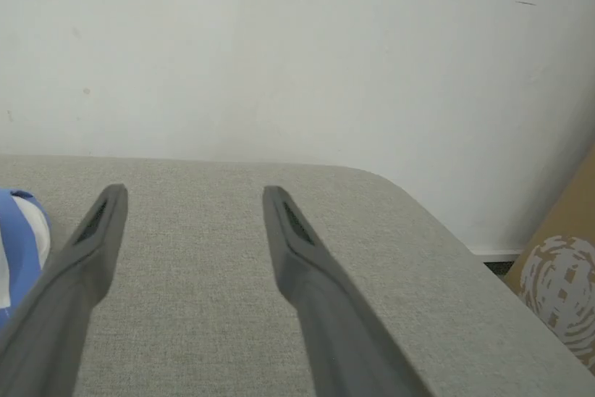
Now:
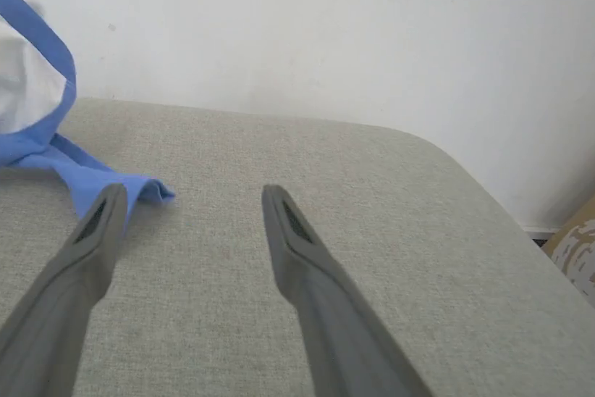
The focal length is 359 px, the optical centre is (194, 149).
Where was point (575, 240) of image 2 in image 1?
[539, 259]
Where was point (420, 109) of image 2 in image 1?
[375, 147]
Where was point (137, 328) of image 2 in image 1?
[107, 364]
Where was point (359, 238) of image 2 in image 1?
hidden
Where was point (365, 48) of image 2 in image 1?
[317, 97]
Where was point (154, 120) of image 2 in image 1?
[125, 173]
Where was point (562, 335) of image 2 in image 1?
[502, 342]
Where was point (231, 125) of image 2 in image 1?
[197, 173]
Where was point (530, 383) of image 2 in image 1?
[470, 388]
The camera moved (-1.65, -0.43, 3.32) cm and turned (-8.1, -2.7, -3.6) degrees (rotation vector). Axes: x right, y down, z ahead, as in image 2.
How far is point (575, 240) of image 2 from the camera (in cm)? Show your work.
Match in image 1: (539, 259)
Lens distortion: too large to triangulate
Depth ≈ 63.0 cm
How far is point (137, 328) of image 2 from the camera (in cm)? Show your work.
Match in image 1: (107, 364)
Lens distortion: small
With the camera's turn undone = (107, 364) rotated by (8.1, 2.7, 3.6) degrees = (119, 294)
Disparity in y = 294 - 328 = -34 px
Pixels from centre = 294 - 149 = 145 px
Depth = (focal length × move down - pixels from centre × move ahead) / disparity = (359 × (-0.43) - 145 × 3.32) / (-34) = (-154.37 - 481.4) / (-34) = -635.77 / (-34) = 18.7 cm
